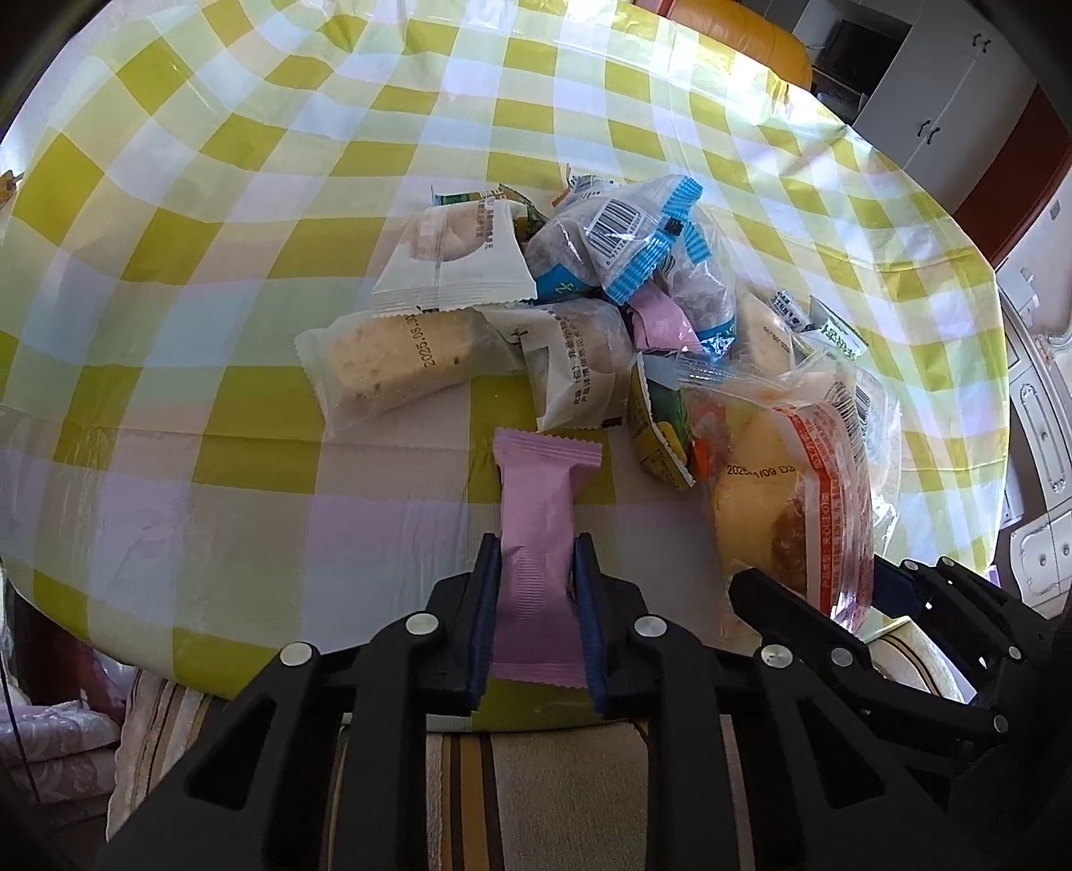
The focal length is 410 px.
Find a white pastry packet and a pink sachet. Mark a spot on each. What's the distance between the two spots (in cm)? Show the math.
White pastry packet: pixel (578, 349), depth ≈ 14.5 cm
Pink sachet: pixel (660, 325), depth ≈ 16.0 cm
Offset in the image plane ≈ 3.9 cm
Depth offset = 16.0 - 14.5 = 1.5 cm
Total distance = √(offset in the image plane² + depth offset²) = √(3.9² + 1.5²) = 4.2 cm
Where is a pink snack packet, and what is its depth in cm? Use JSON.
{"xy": [545, 470], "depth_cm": 13.4}
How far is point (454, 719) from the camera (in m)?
0.11
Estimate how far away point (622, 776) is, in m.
0.11
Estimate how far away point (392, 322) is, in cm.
14.6
